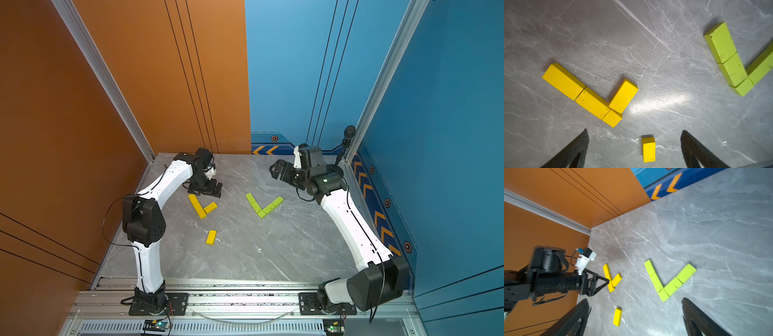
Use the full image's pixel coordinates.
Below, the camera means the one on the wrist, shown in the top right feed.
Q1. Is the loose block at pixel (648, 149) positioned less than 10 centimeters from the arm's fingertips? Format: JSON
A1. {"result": false}

